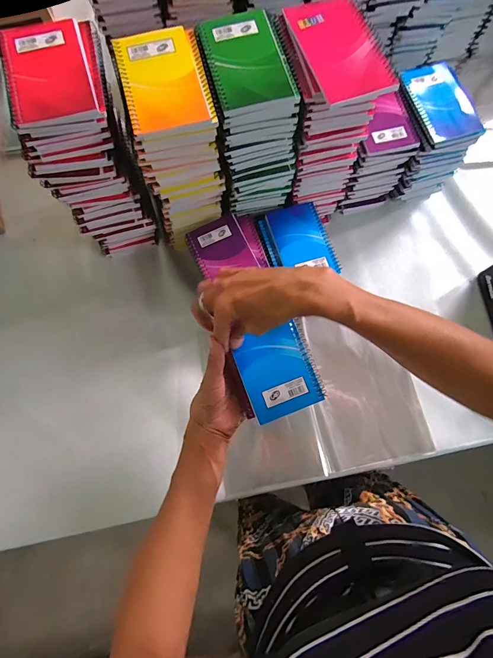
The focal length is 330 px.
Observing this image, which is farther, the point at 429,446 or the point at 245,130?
the point at 429,446

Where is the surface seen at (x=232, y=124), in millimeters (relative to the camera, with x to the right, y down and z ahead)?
(-16, -233, 379)

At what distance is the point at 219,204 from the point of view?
0.54 meters

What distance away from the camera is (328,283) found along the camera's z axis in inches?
11.58

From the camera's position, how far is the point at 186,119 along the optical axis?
35.3 centimetres

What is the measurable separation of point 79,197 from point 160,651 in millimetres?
500

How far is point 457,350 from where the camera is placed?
0.923 feet

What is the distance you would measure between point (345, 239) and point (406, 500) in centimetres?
44.2

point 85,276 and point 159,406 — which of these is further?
point 85,276

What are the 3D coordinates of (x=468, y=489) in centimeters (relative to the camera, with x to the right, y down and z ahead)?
(84.9, 61.6, 127.8)

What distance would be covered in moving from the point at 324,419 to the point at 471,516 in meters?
1.15

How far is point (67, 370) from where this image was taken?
0.54m

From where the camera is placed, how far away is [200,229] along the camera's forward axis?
1.707 feet

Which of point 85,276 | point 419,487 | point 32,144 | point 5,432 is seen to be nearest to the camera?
point 32,144

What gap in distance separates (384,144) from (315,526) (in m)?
0.54

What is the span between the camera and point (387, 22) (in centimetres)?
60.5

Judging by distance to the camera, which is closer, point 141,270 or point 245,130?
point 245,130

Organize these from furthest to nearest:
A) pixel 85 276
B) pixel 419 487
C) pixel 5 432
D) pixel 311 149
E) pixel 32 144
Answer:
pixel 419 487
pixel 85 276
pixel 5 432
pixel 311 149
pixel 32 144

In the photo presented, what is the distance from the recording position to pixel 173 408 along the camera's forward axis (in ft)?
1.78

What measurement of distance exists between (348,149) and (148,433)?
52.1 centimetres

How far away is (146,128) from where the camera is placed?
34.8cm

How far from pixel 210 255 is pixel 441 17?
60.5 cm

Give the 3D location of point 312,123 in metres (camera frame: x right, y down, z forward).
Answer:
(0.082, -0.256, 0.416)
